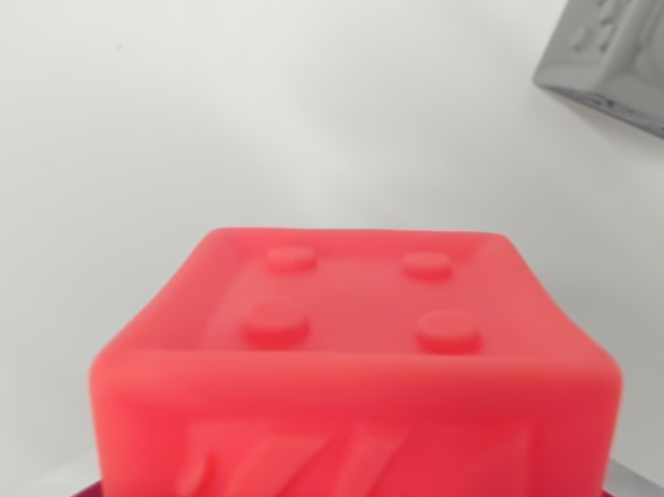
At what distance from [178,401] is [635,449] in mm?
217

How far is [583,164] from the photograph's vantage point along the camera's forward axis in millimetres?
200

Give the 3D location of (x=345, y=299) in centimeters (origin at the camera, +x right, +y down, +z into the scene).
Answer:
(0.2, 0.7, 8.1)

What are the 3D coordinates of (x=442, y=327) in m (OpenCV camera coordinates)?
(0.013, 0.009, 0.069)

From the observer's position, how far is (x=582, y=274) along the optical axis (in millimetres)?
210

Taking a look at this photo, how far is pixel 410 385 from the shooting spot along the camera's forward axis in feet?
0.21

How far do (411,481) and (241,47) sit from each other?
161 millimetres

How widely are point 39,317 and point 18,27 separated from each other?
98 mm

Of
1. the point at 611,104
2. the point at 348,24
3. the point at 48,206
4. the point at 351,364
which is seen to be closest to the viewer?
the point at 351,364

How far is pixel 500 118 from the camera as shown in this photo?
0.20 metres

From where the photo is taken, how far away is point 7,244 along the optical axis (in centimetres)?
21.7

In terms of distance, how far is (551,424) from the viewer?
0.217ft

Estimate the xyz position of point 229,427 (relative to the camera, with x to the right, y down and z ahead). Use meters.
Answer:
(-0.011, 0.019, 0.066)

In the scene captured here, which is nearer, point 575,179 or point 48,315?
point 575,179

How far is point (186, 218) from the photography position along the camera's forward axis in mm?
212

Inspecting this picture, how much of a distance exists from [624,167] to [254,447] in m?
0.18

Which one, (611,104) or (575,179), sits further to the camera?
(575,179)

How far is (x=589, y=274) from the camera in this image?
21.0cm

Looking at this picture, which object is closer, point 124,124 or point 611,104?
point 611,104

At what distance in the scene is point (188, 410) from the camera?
6.6 centimetres

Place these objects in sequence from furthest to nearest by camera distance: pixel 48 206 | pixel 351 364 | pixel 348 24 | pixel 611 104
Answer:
pixel 48 206 > pixel 348 24 > pixel 611 104 > pixel 351 364

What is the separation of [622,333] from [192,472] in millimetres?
190
